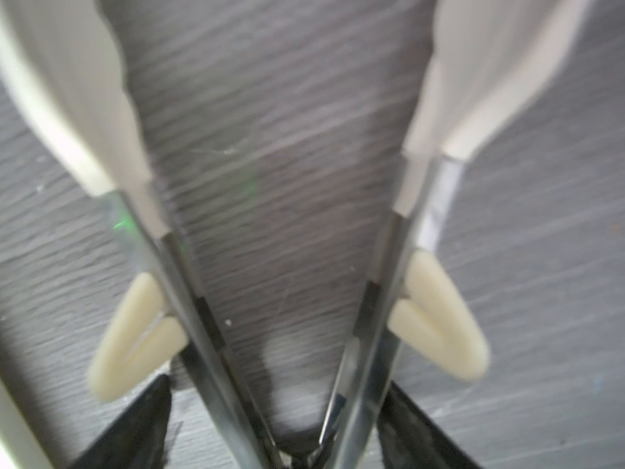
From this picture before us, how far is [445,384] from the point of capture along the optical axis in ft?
0.337

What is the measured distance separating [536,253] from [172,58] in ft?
0.392

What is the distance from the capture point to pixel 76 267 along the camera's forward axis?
3.03 inches

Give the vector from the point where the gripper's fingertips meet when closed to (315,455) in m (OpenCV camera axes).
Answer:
(0.016, 0.030, 0.011)

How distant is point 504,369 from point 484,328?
0.060ft

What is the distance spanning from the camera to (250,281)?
0.085 m

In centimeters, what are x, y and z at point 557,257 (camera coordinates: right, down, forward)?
(7.4, 0.7, 9.3)

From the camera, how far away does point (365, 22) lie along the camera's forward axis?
0.231ft

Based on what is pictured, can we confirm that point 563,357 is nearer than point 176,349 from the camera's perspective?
No

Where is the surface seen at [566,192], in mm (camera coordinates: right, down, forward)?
(72, -11, 88)

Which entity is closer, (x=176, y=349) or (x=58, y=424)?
(x=176, y=349)

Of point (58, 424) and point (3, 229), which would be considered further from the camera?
point (58, 424)

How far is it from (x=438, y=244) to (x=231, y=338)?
0.243 ft

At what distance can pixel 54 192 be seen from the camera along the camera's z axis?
7.0cm

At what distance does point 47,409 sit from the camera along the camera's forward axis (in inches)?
3.50

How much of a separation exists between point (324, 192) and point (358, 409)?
0.062 m

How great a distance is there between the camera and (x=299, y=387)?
0.097 metres

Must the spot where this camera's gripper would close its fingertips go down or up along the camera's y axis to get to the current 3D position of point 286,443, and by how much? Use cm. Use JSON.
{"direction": "down", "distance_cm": 2.7}

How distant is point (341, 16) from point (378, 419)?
0.337 ft

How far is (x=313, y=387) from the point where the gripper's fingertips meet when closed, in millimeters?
16

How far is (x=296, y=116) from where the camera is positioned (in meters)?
0.074

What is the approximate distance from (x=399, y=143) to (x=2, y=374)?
16.1 cm

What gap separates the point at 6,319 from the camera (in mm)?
78

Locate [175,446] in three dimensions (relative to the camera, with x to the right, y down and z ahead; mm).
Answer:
(-33, 48, 59)

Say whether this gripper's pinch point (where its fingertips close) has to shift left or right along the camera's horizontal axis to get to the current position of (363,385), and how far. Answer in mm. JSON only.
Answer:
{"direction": "right", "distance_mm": 30}
